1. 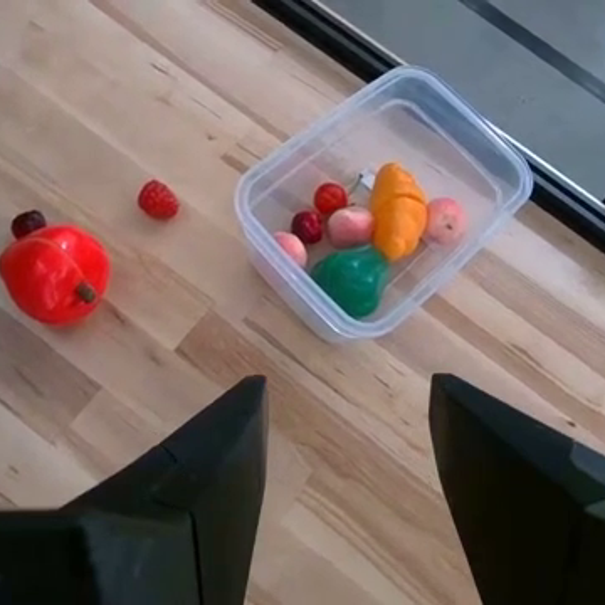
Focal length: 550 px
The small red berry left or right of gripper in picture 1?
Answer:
left
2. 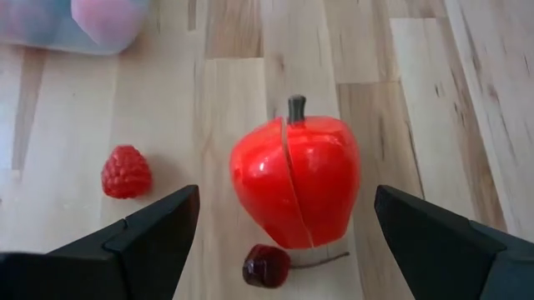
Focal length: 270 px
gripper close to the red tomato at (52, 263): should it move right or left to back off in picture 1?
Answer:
right
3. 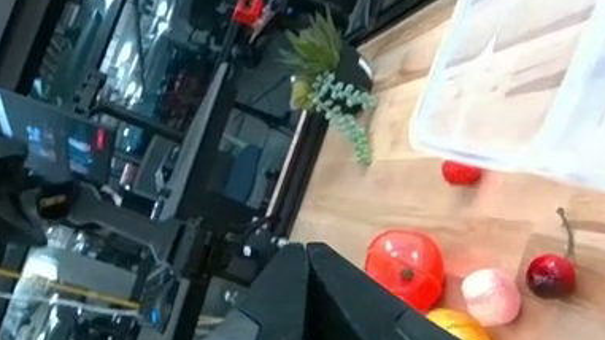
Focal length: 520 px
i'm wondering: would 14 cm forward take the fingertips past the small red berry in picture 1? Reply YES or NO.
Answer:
NO
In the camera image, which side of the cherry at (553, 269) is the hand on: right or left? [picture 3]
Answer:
left
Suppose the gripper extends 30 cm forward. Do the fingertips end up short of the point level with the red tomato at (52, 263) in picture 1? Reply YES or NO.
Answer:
NO
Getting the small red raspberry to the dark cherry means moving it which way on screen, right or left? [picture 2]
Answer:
right
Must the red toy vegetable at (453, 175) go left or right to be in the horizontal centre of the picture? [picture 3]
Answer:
left
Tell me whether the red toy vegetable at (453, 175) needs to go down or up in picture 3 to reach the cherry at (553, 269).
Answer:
down
